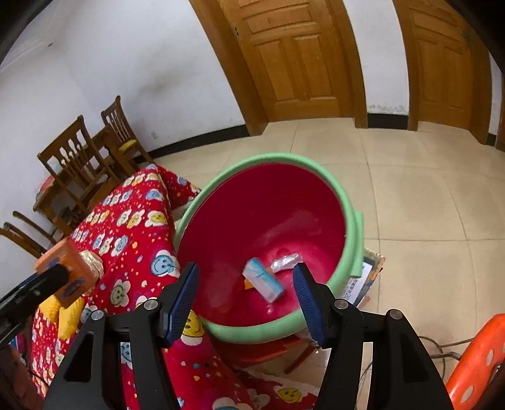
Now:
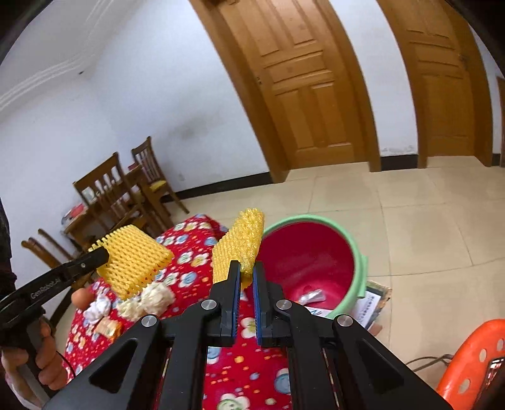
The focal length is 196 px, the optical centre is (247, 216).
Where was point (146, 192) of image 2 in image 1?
[115, 154]
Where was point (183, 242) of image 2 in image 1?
[127, 198]
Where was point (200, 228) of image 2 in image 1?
[146, 180]
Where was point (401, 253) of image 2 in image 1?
[391, 215]
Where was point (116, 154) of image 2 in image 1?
[80, 117]
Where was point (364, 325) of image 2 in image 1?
[352, 301]
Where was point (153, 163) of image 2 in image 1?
[123, 123]
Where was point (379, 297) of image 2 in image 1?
[370, 267]
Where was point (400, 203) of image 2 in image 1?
[389, 162]
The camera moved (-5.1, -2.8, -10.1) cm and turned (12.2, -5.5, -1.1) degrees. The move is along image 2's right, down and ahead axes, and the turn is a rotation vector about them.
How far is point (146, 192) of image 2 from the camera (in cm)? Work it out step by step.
In image 1: (115, 154)
Lens distortion: too large to triangulate
Depth by eye ~ 148.1 cm
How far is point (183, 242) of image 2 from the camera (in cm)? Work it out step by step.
In image 1: (127, 198)
Lens distortion: too large to triangulate
Depth by eye ~ 46.2 cm
